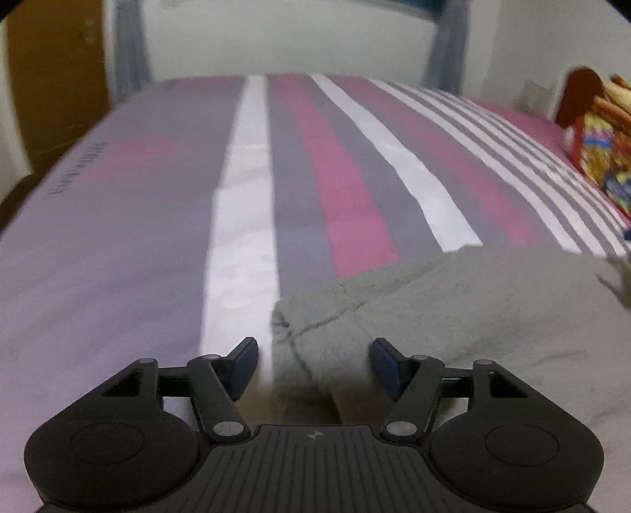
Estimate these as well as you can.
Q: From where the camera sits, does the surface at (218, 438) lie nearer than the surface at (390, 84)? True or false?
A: true
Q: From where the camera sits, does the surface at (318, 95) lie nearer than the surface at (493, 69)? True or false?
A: true
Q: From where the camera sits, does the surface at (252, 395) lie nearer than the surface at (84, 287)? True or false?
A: true
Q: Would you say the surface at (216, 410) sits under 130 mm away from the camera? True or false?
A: true
